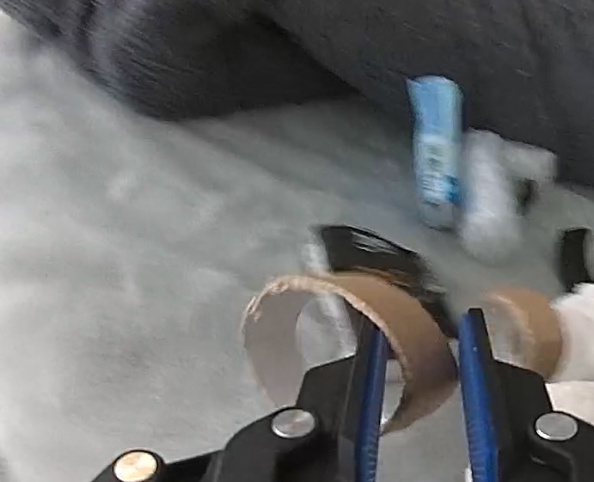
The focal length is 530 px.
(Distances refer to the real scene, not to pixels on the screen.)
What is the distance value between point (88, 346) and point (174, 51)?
6.16 inches

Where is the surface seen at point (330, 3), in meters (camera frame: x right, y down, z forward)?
(0.014, -0.123, 0.257)

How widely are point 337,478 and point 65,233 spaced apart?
0.197m

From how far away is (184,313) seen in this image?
212mm

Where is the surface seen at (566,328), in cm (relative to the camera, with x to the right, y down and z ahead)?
(11.2, 4.0, 20.2)

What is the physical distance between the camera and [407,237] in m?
0.277

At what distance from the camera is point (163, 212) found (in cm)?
25.3

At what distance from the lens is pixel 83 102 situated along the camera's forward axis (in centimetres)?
30.5

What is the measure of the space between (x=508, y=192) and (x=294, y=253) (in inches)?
4.63

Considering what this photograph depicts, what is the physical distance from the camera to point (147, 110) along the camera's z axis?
30.1 cm

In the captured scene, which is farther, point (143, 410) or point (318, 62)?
point (318, 62)

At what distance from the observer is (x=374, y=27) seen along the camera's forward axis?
26.8 cm

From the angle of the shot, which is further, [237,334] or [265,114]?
[265,114]

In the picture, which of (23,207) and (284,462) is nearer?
(284,462)

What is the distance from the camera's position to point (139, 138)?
291 mm

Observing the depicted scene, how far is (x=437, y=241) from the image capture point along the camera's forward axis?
0.278 meters

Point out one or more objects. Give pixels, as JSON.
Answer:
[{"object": "brown cardboard ring", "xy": [393, 309]}]

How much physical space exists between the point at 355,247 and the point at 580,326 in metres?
0.104
